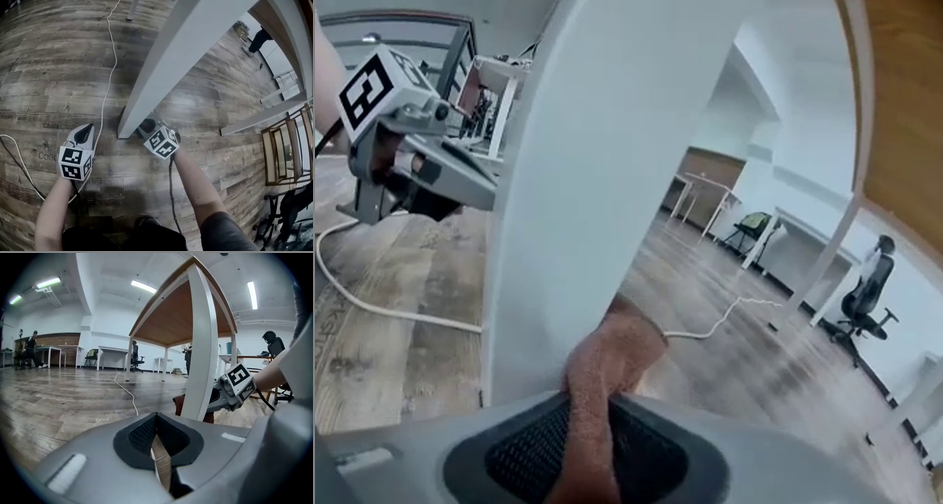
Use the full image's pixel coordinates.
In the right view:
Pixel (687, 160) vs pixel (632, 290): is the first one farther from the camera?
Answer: Yes.
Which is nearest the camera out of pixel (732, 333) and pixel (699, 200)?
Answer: Comparing how far pixel (732, 333) and pixel (699, 200) are from the camera, the nearer is pixel (732, 333).
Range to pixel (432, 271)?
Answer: The z-distance from the camera to pixel (432, 271) is 24.8 cm.
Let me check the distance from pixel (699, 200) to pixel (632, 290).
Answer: The distance from pixel (699, 200) to pixel (632, 290) is 361.0 cm.
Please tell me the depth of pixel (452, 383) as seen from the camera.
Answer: The picture puts pixel (452, 383) at a depth of 13.6 cm.
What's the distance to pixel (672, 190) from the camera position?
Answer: Measured from the camera, pixel (672, 190) is 424.4 cm away.
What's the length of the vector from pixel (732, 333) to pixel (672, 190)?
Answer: The distance separating pixel (732, 333) and pixel (672, 190) is roughly 399.9 cm.
